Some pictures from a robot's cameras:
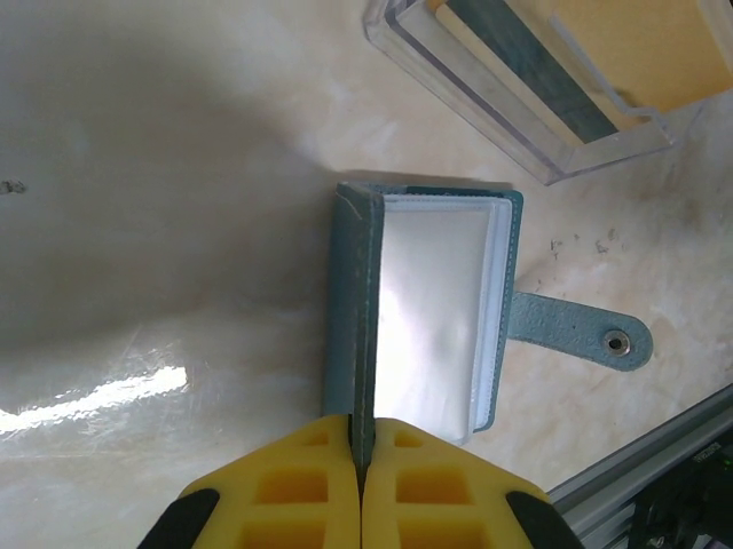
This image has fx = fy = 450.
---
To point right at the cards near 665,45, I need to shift 8.9 centimeters right and 7.6 centimeters up.
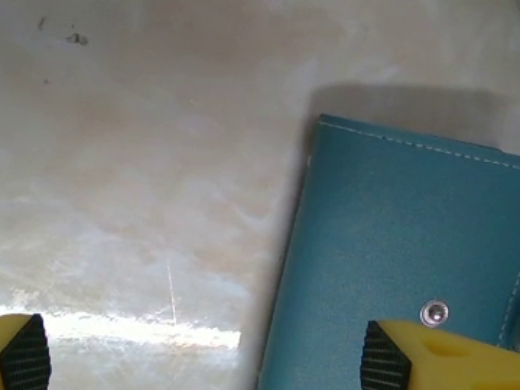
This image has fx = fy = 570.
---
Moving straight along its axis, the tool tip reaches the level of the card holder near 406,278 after 6.6 centimeters.
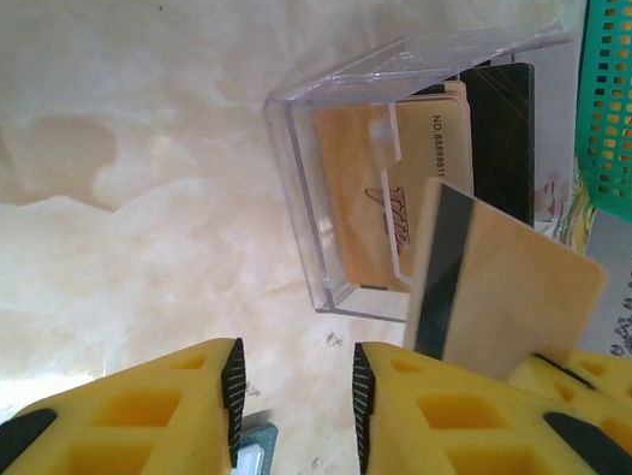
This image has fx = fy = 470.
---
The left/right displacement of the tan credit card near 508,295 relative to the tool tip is 5.8 centimeters right.
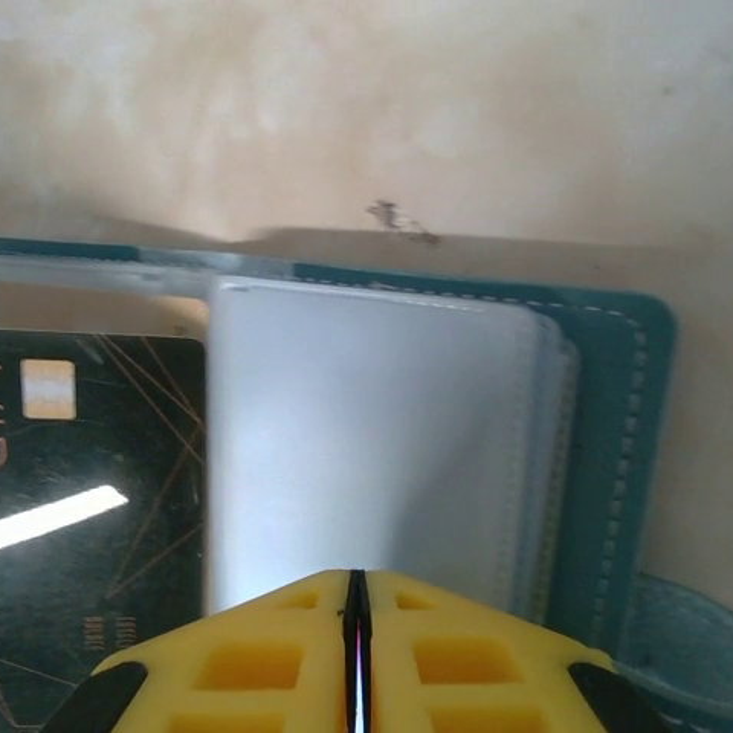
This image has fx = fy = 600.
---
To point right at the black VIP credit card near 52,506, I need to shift 5.7 centimeters left and 0.2 centimeters up.
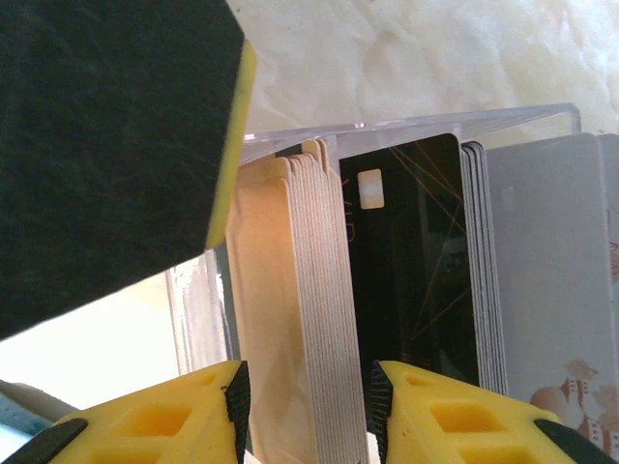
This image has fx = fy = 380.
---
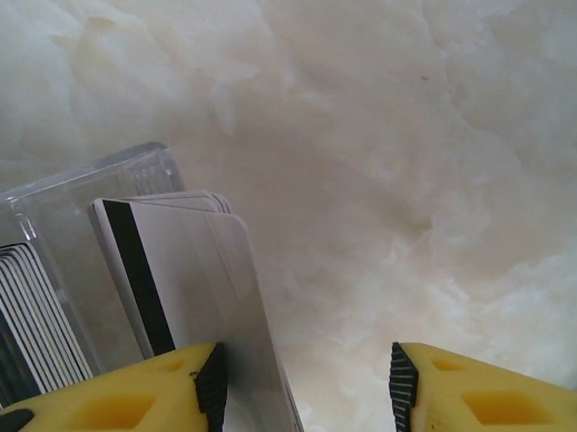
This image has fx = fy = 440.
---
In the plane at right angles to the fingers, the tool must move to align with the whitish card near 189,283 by 2.4 centimeters left and 1.9 centimeters up.
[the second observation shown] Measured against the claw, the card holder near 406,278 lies right.
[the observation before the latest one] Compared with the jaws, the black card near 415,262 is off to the right.
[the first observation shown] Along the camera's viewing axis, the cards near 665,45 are 13.1 centimeters out.
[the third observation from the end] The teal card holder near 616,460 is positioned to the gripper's right.
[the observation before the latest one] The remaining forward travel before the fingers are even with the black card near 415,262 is 1.3 centimeters.
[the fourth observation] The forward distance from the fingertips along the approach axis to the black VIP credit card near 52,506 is 2.0 centimeters.
